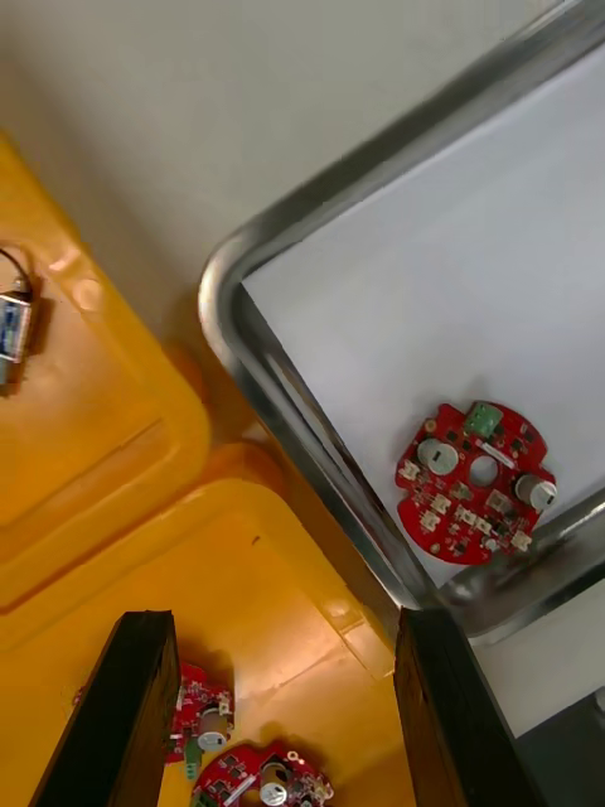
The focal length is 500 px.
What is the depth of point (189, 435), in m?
0.194
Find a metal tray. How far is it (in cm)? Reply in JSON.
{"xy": [566, 556], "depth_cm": 27.7}
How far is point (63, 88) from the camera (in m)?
0.222
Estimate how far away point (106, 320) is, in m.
0.181
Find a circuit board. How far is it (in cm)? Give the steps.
Position in the image: (472, 488)
Edges: (437, 556), (512, 410)
Size in pixels = sqrt((512 - 437)**2 + (556 - 410)**2) = 164 px
Actual size ~ 9.0 cm
Depth = focal length * actual size / size in pixels = 500 * 9.0 / 164 = 27.4 cm
